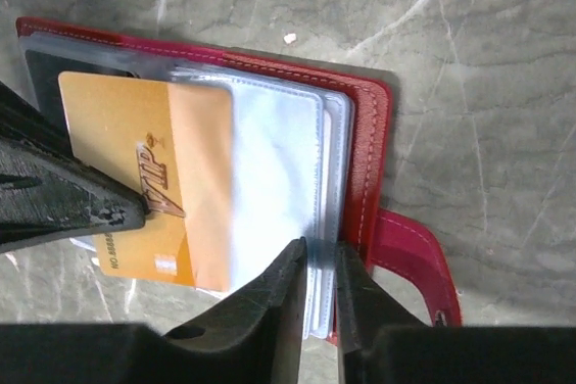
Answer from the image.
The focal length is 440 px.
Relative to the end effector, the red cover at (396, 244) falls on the right.
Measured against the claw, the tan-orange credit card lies left.
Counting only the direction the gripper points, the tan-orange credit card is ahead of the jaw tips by 0.028 metres.
